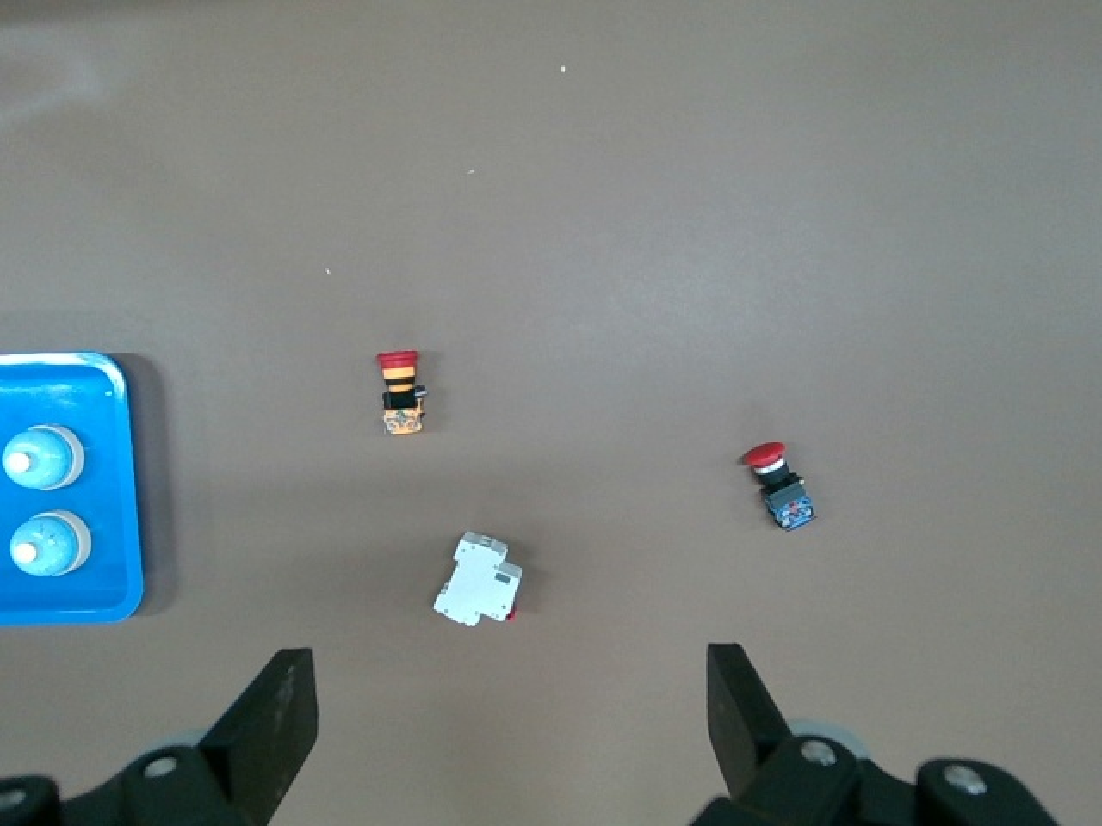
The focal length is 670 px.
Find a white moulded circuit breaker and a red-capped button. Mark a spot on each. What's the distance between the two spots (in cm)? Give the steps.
White moulded circuit breaker: at (484, 584), depth: about 62.4 cm
Red-capped button: at (767, 455), depth: about 61.1 cm
Difference across the image: about 28.7 cm
Depth difference = 62.4 - 61.1 = 1.3 cm
Straight-line distance = sqrt(difference across the image^2 + depth difference^2) = sqrt(28.7^2 + 1.3^2) = 28.7 cm
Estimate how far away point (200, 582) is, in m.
0.670
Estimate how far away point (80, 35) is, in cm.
63.3
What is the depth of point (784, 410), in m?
0.635
